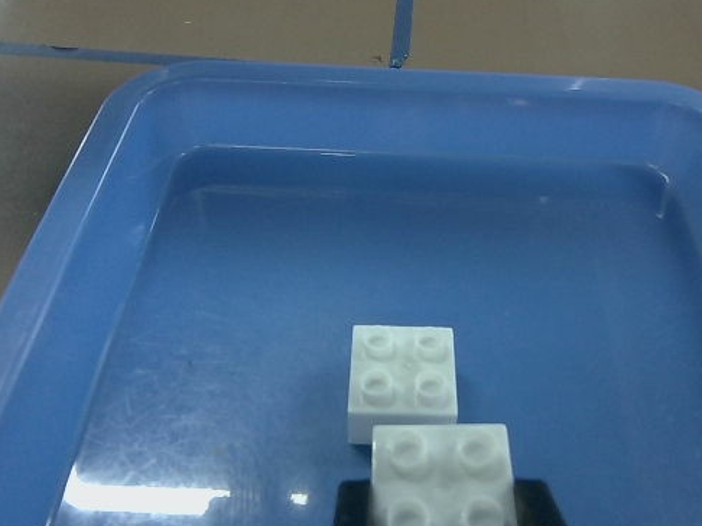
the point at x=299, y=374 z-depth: 22.6 cm.
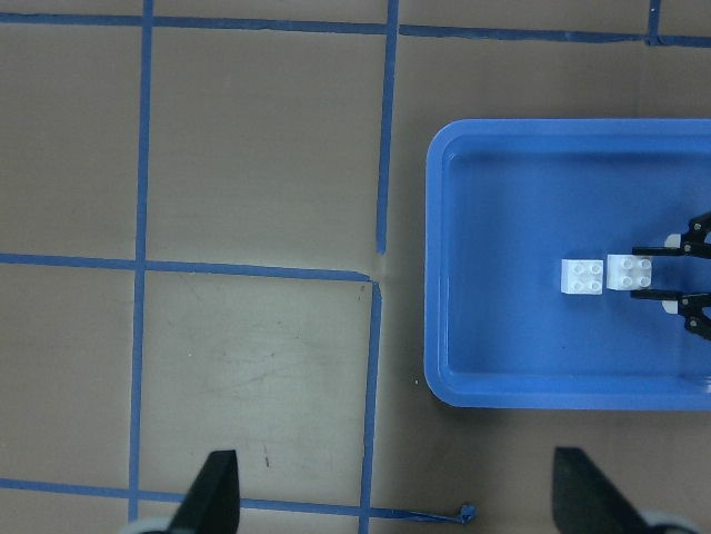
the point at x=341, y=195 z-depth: 50.9 cm.
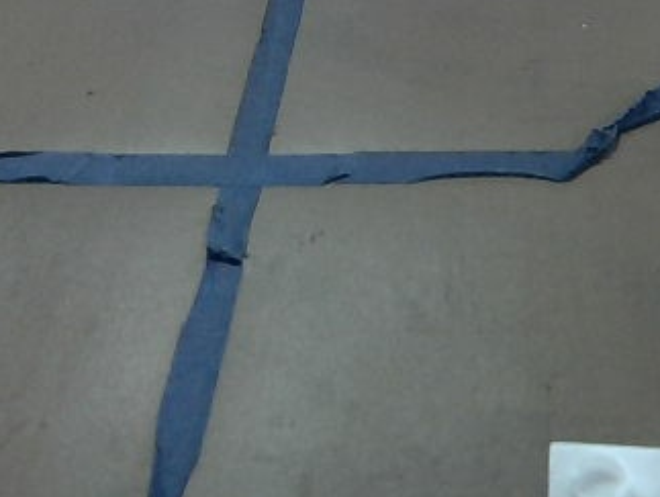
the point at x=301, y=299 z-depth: 20.5 cm.
